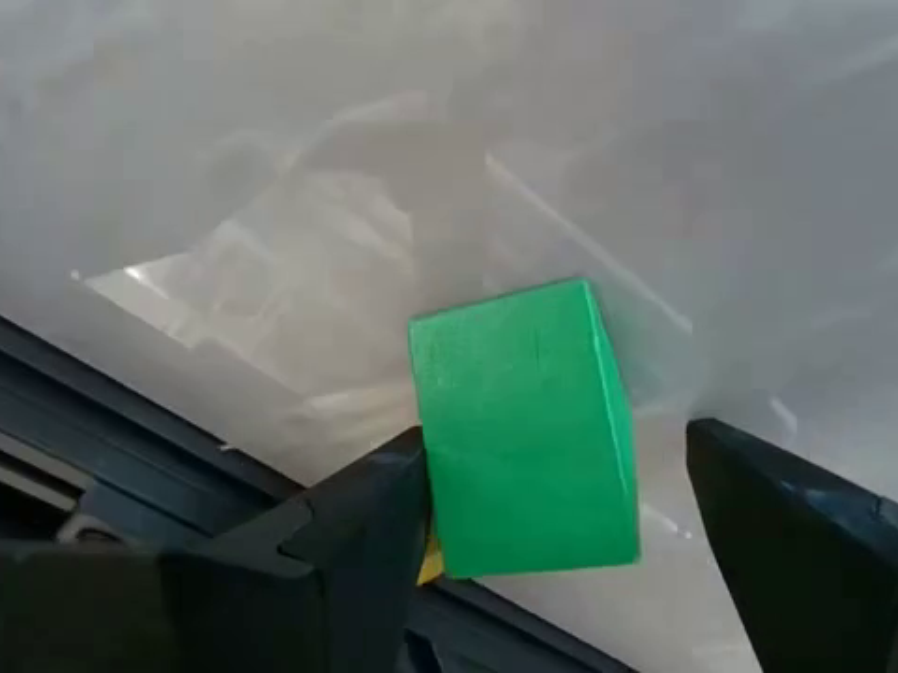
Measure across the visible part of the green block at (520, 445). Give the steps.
Actual span ≈ 4.3 cm
Edges: (510, 292), (530, 572)
Span in the image = √((530 - 510)² + (572 - 292)²) = 281 px
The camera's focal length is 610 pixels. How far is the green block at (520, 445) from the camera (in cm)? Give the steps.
Depth = focal length · actual span / span in the image = 610 · 4.3 / 281 = 9.3 cm
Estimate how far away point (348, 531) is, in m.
0.063
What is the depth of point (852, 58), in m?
0.063
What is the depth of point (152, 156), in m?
0.082
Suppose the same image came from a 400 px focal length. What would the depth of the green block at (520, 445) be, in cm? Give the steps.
Depth = focal length · actual span / span in the image = 400 · 4.3 / 281 = 6.1 cm
